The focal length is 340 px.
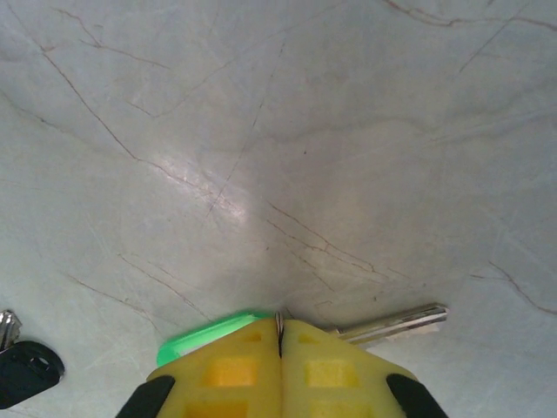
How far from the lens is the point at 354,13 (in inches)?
2.52

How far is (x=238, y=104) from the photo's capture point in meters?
0.075

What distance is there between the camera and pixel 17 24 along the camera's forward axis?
0.077 m

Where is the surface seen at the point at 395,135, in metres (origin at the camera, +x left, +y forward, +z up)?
(-0.025, 0.072, 0.016)

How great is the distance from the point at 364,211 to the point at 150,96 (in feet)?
0.183

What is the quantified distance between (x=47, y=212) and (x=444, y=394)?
0.126m

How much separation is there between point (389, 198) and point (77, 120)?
0.077 m

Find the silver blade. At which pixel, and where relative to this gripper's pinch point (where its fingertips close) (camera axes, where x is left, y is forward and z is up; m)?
(396, 324), offset (-0.031, -0.002, 0.005)

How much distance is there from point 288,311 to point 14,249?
8.7cm

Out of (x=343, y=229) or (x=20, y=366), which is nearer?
(x=343, y=229)

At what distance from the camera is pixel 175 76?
7.5 centimetres

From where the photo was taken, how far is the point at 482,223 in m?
0.076

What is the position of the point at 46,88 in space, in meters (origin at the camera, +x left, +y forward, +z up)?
(0.055, 0.082, 0.029)

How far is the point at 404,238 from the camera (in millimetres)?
81

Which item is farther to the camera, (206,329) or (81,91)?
(206,329)

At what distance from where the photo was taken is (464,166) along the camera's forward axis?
2.83 inches

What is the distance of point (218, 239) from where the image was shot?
9.1cm
